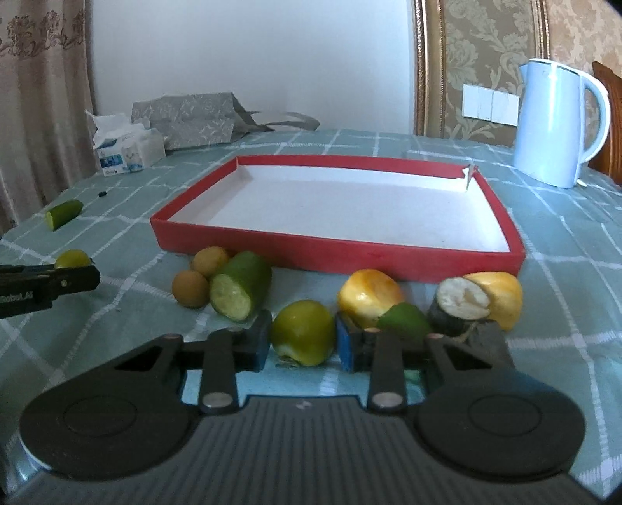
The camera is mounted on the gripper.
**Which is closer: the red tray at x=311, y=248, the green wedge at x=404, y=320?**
The green wedge.

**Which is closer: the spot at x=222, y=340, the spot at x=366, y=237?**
The spot at x=222, y=340.

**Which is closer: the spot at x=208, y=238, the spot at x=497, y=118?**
The spot at x=208, y=238.

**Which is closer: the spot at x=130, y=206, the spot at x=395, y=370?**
The spot at x=395, y=370.

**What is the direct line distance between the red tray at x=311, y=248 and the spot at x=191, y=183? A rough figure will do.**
Approx. 290 mm.

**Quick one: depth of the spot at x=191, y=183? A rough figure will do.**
Approx. 411 mm.

